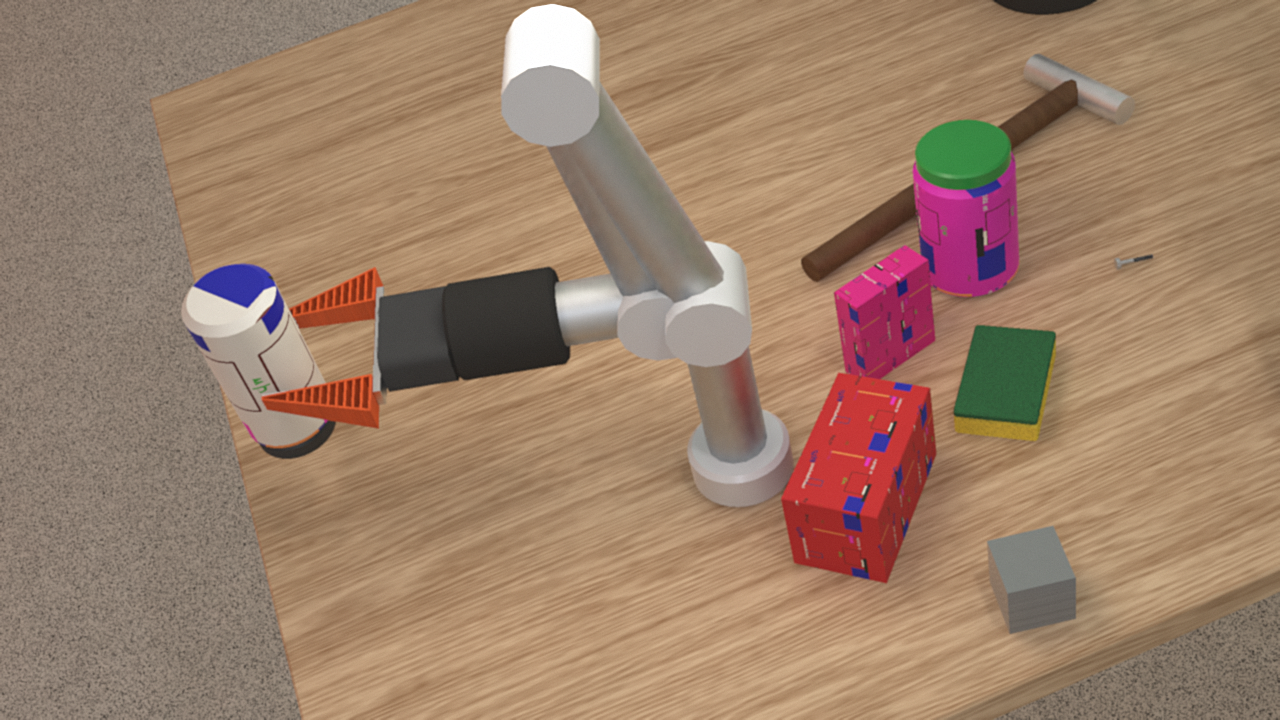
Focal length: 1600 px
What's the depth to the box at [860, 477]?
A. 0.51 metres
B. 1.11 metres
B. 1.11 metres
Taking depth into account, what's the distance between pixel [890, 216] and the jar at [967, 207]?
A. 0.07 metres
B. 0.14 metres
B. 0.14 metres
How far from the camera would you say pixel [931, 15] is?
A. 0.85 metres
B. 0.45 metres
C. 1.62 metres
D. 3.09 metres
C. 1.62 metres
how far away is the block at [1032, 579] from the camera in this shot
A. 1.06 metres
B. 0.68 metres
A. 1.06 metres
